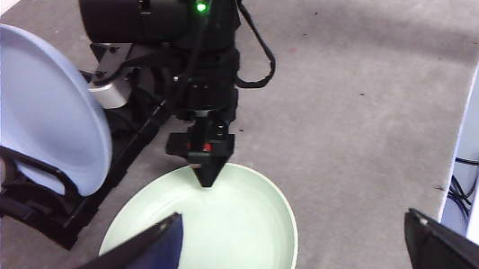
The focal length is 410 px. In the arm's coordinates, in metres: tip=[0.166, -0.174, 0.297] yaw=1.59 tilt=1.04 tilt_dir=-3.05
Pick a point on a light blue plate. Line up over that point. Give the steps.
Light blue plate: at (45, 114)
Going straight down, the gripper lands: below the picture
Error right in the picture ≈ -0.299 m
Error up in the picture ≈ 0.254 m
Picture right, in the arm's axes = (cos(yaw), sin(yaw)) = (cos(1.59), sin(1.59)) = (-0.019, 1.000)
Picture up, in the arm's axes = (-sin(yaw), cos(yaw)) = (-1.000, -0.019)
Move = error right × picture right + error up × picture up = -0.299 × (-0.019, 1.000) + 0.254 × (-1.000, -0.019) = (-0.248, -0.304) m
Target = tip + move = (0.166, -0.174) + (-0.248, -0.304) = (-0.082, -0.478) m
Length of the move = √((-0.248)² + (-0.304)²) = 0.392 m
Lined up before moving (within 0.02 m)? 0.392 ≥ 0.02, so no
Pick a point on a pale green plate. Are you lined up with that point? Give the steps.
Pale green plate: at (226, 259)
Going straight down, the gripper lands: below the picture
Error right in the picture ≈ -0.108 m
Error up in the picture ≈ 0.115 m
Picture right, in the arm's axes = (cos(yaw), sin(yaw)) = (cos(1.59), sin(1.59)) = (-0.019, 1.000)
Picture up, in the arm's axes = (-sin(yaw), cos(yaw)) = (-1.000, -0.019)
Move = error right × picture right + error up × picture up = -0.108 × (-0.019, 1.000) + 0.115 × (-1.000, -0.019) = (-0.113, -0.110) m
Target = tip + move = (0.166, -0.174) + (-0.113, -0.110) = (0.053, -0.284) m
Length of the move = √((-0.113)² + (-0.110)²) = 0.158 m
Lined up (within 0.02 m)? 0.158 ≥ 0.02, so no
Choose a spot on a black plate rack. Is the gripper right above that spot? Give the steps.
Black plate rack: at (54, 205)
Going straight down, the gripper lands: below the picture
Error right in the picture ≈ -0.302 m
Error up in the picture ≈ 0.178 m
Picture right, in the arm's axes = (cos(yaw), sin(yaw)) = (cos(1.59), sin(1.59)) = (-0.019, 1.000)
Picture up, in the arm's axes = (-sin(yaw), cos(yaw)) = (-1.000, -0.019)
Move = error right × picture right + error up × picture up = -0.302 × (-0.019, 1.000) + 0.178 × (-1.000, -0.019) = (-0.172, -0.305) m
Target = tip + move = (0.166, -0.174) + (-0.172, -0.305) = (-0.006, -0.479) m
Length of the move = √((-0.172)² + (-0.305)²) = 0.350 m
Lined up (within 0.02 m)? 0.350 ≥ 0.02, so no
